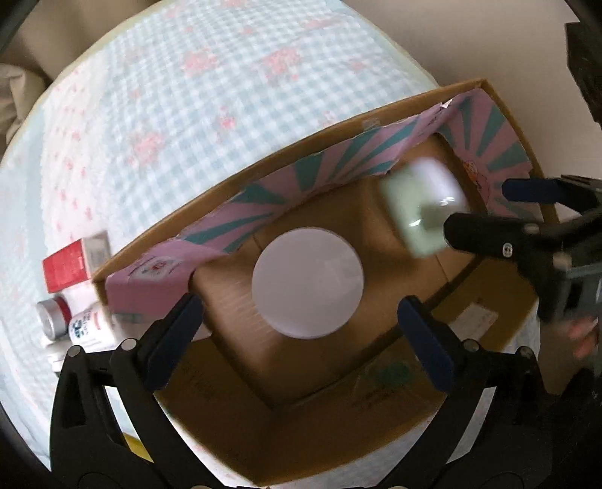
Operator: What would you say the width of the white round lid at (308, 275) is? Report lengths in centimeters. Return JSON.
Robot: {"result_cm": 7.0}
Operator: Of the cardboard box at (281, 408) and the white round lid at (308, 275), which is a longer way from the camera? Return JSON.
Robot: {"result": "cardboard box"}
